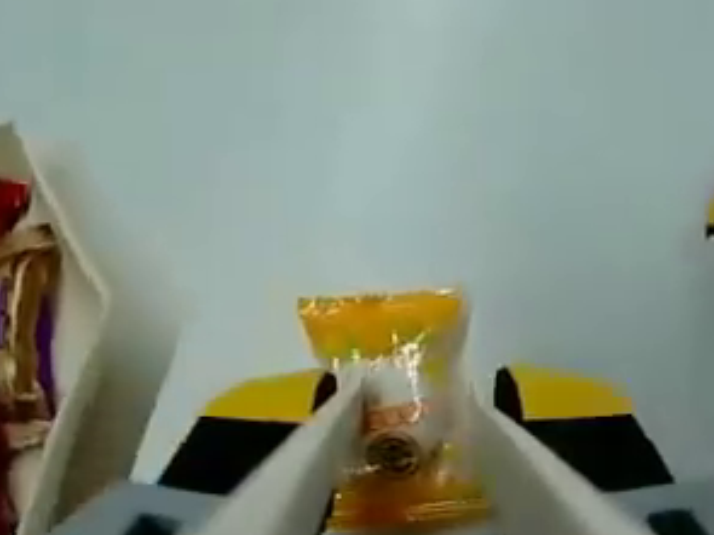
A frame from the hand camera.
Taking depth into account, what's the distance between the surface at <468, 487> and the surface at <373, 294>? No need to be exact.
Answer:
about 3in
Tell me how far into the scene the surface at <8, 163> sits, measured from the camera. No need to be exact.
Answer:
about 7in
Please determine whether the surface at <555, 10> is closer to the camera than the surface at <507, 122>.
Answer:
no
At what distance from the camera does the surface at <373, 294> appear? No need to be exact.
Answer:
about 7in
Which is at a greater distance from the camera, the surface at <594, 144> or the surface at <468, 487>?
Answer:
the surface at <594, 144>
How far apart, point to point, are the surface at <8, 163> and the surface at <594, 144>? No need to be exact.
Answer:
about 10in
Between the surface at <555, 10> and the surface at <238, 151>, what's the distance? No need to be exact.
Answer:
about 7in
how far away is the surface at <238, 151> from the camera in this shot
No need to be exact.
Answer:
about 8in
